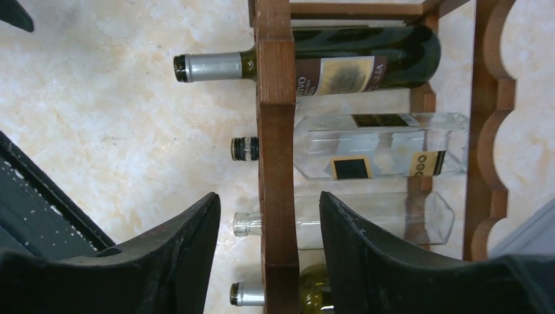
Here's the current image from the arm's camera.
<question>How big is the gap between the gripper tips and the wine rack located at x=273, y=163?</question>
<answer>1.0 inches</answer>
